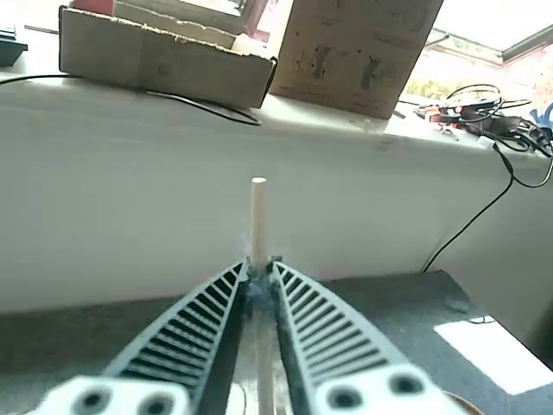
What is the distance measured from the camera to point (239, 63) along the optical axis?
1.246 feet

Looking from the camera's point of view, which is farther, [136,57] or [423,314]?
[423,314]

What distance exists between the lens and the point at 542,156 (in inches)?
27.12

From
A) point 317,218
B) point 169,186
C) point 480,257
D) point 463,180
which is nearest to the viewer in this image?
point 169,186

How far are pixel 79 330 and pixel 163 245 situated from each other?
136 mm

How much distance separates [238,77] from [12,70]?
0.641 feet

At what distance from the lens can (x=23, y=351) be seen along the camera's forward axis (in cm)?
41.9

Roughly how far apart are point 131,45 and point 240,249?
0.948ft

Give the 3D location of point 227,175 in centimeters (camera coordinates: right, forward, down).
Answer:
(-5.8, 46.5, -4.2)

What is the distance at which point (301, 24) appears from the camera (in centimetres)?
46.2

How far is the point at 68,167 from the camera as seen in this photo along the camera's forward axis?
38.9 centimetres

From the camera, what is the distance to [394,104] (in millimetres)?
550

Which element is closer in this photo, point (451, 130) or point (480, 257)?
point (451, 130)

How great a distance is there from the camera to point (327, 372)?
0.279 ft

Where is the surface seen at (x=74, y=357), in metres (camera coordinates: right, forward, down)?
(-0.220, 0.428, 0.161)

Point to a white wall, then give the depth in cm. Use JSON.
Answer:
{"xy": [259, 157], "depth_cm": 46.7}

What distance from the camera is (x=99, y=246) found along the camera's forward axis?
0.451m

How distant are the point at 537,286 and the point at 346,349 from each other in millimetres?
1078

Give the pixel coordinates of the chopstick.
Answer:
(257, 216)
